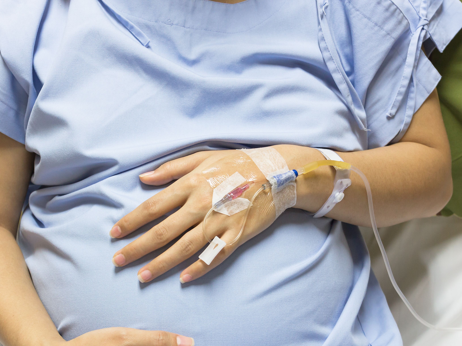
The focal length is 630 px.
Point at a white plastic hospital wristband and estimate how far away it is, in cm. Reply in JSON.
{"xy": [337, 183], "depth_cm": 65.7}
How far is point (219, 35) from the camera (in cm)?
69.5
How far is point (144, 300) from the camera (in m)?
0.617
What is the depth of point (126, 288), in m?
0.621
